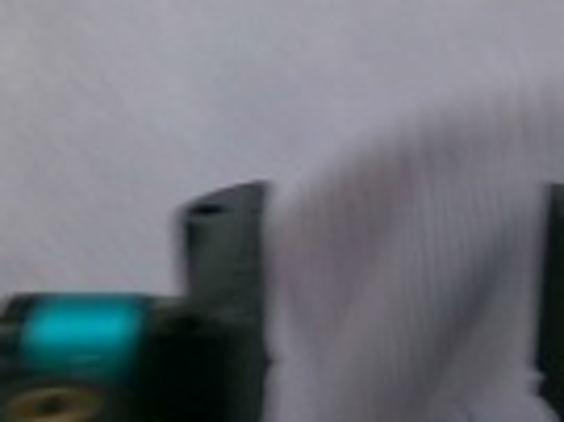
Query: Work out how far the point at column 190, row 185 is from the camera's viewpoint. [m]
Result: 0.173
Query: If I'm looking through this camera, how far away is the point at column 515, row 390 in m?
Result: 0.138
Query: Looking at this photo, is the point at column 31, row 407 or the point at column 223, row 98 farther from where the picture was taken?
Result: point at column 223, row 98
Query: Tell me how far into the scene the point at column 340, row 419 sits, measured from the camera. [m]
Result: 0.113
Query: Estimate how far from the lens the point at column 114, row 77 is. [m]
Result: 0.189
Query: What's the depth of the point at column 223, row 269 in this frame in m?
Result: 0.085
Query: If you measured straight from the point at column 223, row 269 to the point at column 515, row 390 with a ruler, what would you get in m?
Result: 0.071
